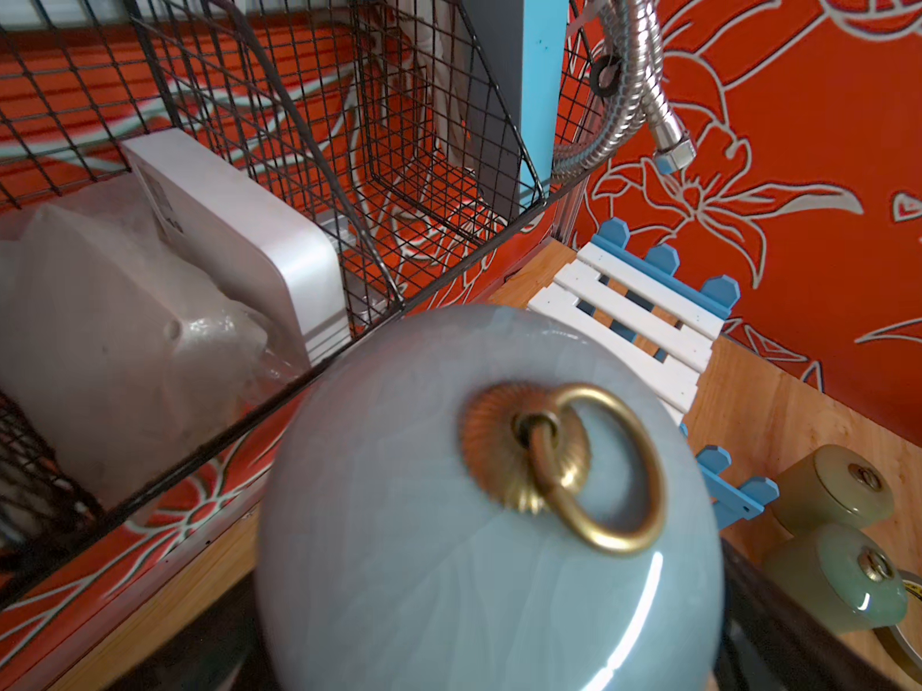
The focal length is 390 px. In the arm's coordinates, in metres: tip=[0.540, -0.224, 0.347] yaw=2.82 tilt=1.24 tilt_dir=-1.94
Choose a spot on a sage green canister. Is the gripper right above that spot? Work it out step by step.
Sage green canister: pixel (830, 567)
Spot straight below the gripper: (445, 681)
Gap right in the picture ≈ 0.341 m
Gap up in the picture ≈ 0.074 m
Picture right, in the arm's axes = (cos(yaw), sin(yaw)) = (cos(2.82), sin(2.82)) = (-0.949, 0.316)
Picture up, in the arm's axes = (-sin(yaw), cos(yaw)) = (-0.316, -0.949)
Move = gap right × picture right + gap up × picture up = 0.341 × (-0.949, 0.316) + 0.074 × (-0.316, -0.949) = (-0.347, 0.038) m
Target = tip + move = (0.540, -0.224) + (-0.347, 0.038) = (0.193, -0.186) m
Distance to move = √((-0.347)² + 0.038²) = 0.349 m
Lined up (within 0.02 m)? 0.349 ≥ 0.02, so no
